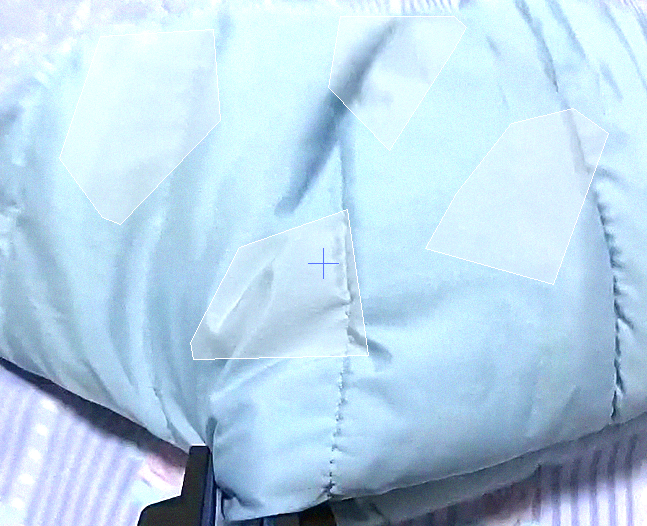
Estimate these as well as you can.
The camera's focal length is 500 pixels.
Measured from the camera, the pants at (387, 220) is 0.113 meters away.
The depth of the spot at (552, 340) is 0.104 meters.
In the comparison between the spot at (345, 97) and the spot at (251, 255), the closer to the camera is the spot at (251, 255).
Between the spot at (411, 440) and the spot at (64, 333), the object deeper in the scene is the spot at (64, 333).
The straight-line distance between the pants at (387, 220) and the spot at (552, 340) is 0.046 meters.
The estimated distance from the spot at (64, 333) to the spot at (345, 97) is 0.111 meters.
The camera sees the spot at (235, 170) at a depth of 0.128 meters.
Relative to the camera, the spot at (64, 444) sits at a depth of 0.142 meters.
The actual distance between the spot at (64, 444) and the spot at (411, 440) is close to 0.114 meters.
